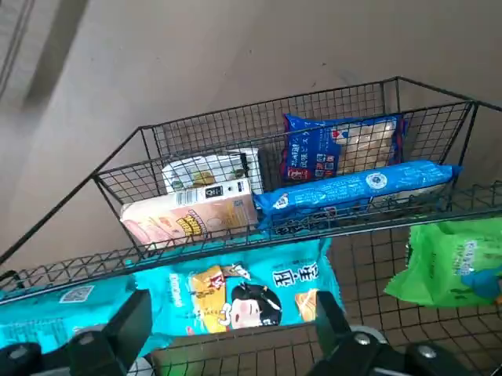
left-right and up-down from the gripper axis to the blue bag near (325, 152): 121 mm to the right, then 75 mm up.
left-right and up-down from the gripper axis to the teal chip bag near (265, 286): 16 mm to the right, then 0 mm up.
fingertips to the blue bag near (325, 152) along approach axis: 328 mm.
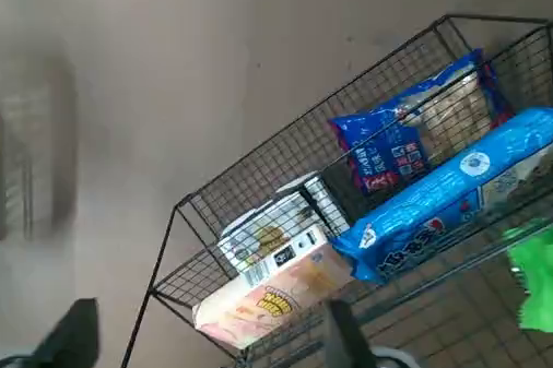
left-right and up-down from the gripper axis to the green bag near (550, 258): 143 mm to the right, then 9 mm up.
fingertips to the green bag near (550, 258) along approach axis: 26 mm.
